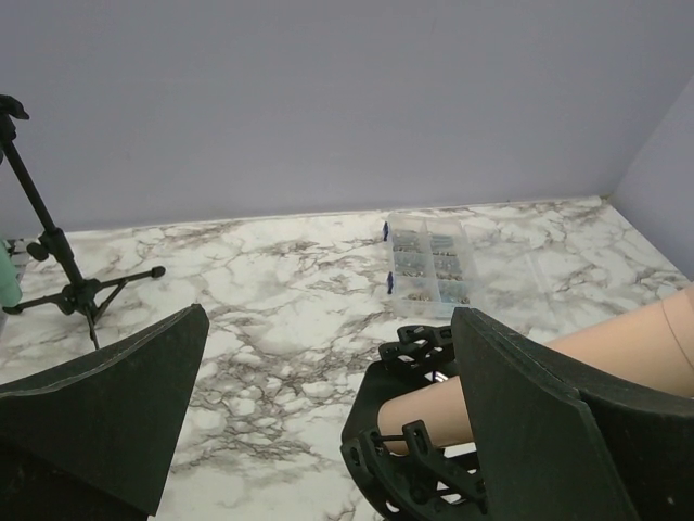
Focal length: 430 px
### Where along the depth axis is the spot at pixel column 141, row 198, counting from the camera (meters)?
~0.677 m

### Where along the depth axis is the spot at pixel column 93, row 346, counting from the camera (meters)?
~0.538 m

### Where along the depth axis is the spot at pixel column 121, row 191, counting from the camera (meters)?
~0.659 m

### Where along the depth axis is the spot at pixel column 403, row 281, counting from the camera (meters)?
~0.661 m

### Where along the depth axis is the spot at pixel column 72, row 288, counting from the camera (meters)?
~0.510 m

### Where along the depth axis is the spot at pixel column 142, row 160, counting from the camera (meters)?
~0.632 m

